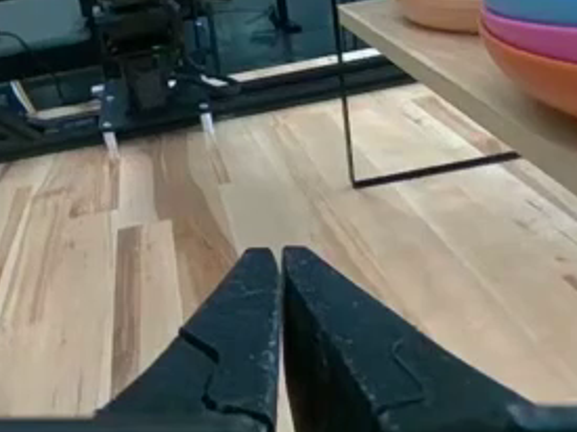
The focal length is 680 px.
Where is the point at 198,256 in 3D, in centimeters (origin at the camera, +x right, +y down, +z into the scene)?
(-6.5, 2.9, 49.0)

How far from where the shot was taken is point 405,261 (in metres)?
0.456

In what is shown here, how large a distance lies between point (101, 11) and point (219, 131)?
0.175 meters

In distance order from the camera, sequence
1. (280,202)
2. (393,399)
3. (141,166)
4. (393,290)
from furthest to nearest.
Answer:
(141,166) > (280,202) > (393,290) > (393,399)

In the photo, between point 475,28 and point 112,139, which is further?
point 112,139

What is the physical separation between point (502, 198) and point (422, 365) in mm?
470

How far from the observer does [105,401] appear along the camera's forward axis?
0.364 metres

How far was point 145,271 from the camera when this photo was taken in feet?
1.575

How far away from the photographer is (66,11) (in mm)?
1186

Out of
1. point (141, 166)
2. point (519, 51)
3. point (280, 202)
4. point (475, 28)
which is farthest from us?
point (141, 166)

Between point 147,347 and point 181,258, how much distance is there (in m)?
0.098

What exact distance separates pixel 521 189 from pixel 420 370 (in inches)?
19.01

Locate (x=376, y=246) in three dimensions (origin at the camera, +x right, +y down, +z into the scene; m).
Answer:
(0.058, 0.020, 0.476)

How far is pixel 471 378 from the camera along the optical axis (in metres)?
0.068

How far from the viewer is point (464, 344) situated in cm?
37.8

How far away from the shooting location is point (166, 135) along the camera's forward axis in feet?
2.402

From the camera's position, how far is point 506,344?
37.5 centimetres

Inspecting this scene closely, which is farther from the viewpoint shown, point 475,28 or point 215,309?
point 475,28

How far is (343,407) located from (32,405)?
0.337 meters

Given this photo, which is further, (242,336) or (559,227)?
(559,227)

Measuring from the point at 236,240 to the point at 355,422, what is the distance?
0.440 metres

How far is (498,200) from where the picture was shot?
51.5cm

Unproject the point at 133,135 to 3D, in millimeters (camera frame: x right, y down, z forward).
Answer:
(-171, -89, 734)
